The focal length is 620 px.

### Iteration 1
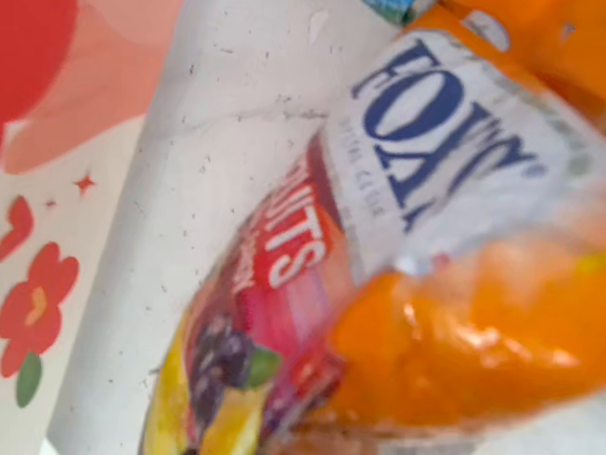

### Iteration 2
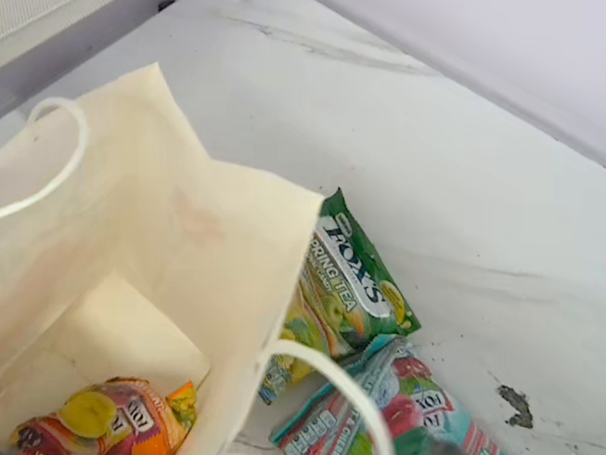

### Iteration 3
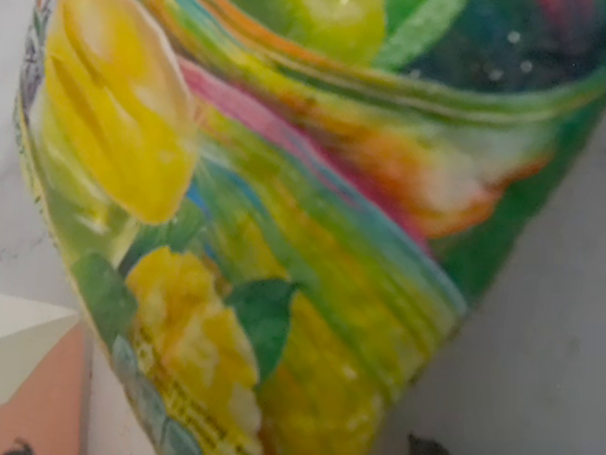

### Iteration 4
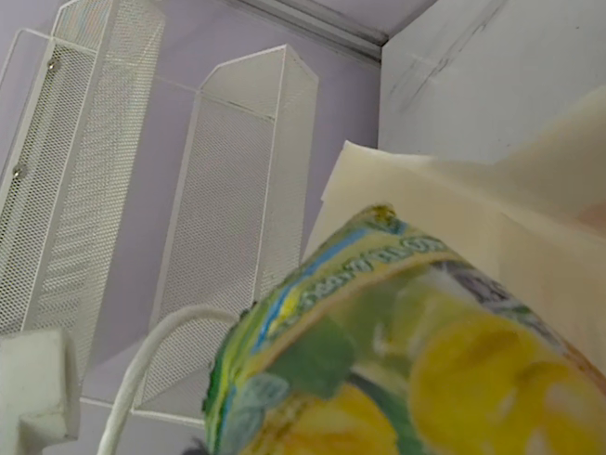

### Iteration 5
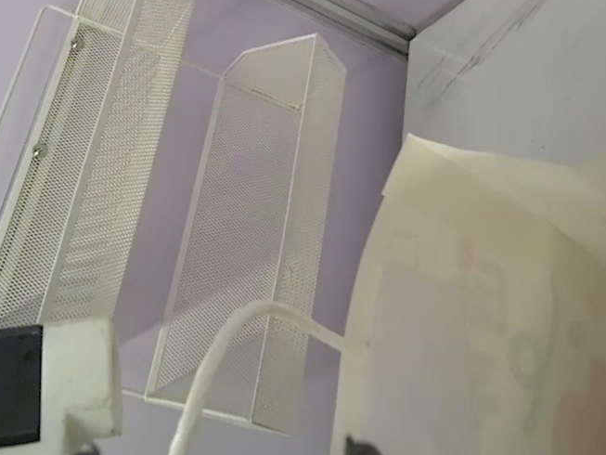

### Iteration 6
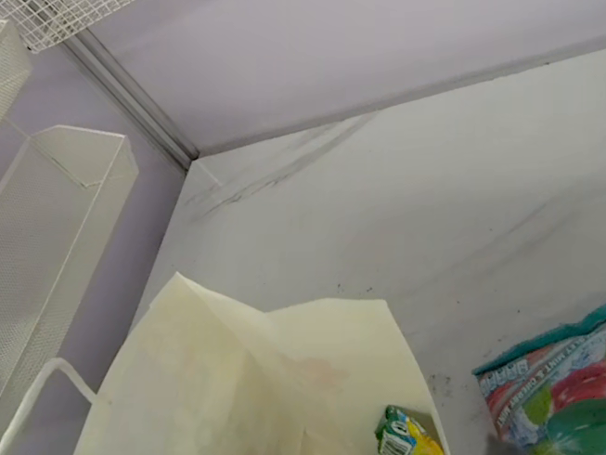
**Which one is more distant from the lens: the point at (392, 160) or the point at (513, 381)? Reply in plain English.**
The point at (392, 160) is deeper.

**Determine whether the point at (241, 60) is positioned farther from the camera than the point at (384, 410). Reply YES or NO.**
YES

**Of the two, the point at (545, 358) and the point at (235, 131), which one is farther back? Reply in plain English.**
The point at (235, 131), by depth.

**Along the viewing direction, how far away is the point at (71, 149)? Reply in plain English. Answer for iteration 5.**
The depth is 57.6 cm.

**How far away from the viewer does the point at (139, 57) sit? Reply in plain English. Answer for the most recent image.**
It's about 82.4 cm away.

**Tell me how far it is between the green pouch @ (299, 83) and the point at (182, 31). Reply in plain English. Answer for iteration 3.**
2.4 cm or so.

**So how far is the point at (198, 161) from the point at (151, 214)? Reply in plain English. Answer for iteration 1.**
2.7 cm or so.

